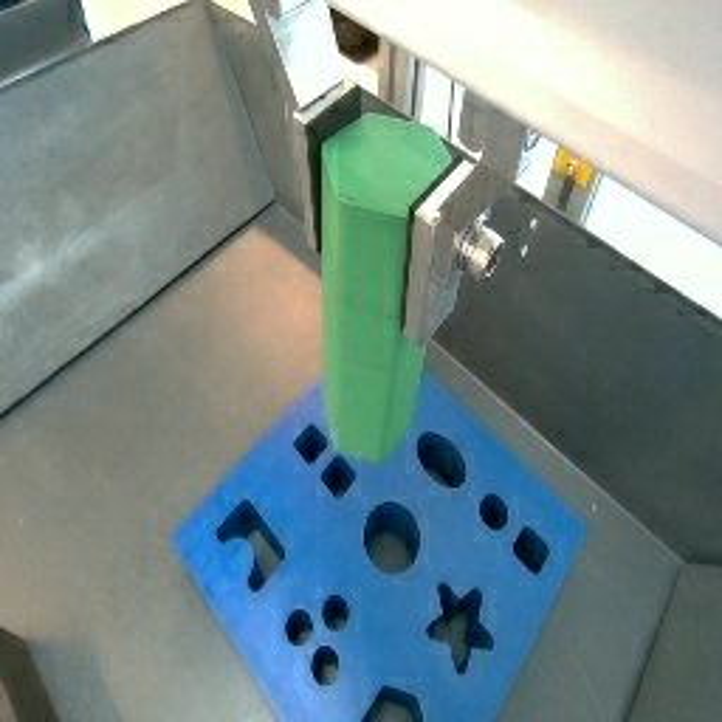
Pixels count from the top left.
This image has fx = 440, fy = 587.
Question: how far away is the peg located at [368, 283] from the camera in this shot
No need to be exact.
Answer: 13 cm

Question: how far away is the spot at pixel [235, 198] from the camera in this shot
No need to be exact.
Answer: 56 cm

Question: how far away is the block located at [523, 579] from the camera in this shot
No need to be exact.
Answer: 32 cm

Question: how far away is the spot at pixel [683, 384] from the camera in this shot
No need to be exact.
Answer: 31 cm

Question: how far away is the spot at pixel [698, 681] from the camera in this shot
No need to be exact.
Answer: 30 cm

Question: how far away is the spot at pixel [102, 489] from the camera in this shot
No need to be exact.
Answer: 41 cm

